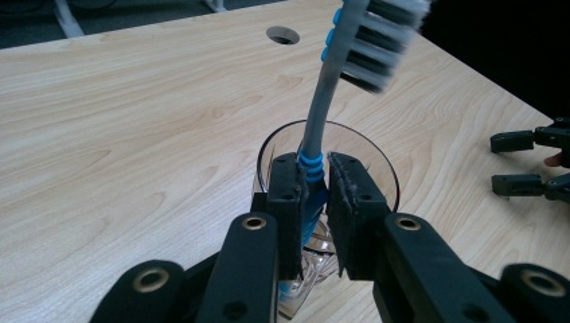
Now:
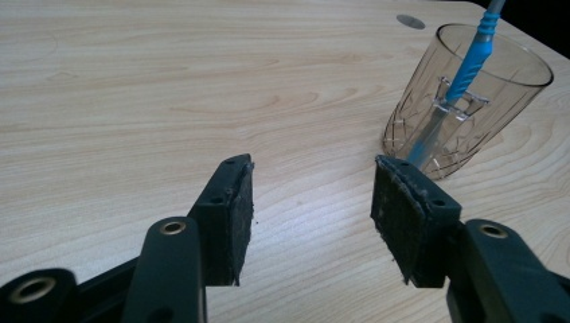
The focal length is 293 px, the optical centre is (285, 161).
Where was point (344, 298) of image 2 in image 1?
out of view
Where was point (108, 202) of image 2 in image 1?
out of view
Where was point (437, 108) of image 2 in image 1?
hidden
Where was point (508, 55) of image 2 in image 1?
[357, 147]
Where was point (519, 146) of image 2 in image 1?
[401, 189]
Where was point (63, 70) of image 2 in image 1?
out of view
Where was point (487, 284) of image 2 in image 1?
on the gripper
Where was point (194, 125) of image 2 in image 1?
out of view
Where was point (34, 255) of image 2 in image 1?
out of view
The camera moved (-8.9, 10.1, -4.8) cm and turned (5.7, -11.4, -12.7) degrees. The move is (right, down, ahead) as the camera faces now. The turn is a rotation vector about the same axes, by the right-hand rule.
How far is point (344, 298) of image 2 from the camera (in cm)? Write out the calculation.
In image 1: out of view, so can't triangulate
Depth by eye ≈ 17.2 cm
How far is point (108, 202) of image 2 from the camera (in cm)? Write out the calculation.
In image 1: out of view, so can't triangulate
Depth by eye ≈ 18.3 cm
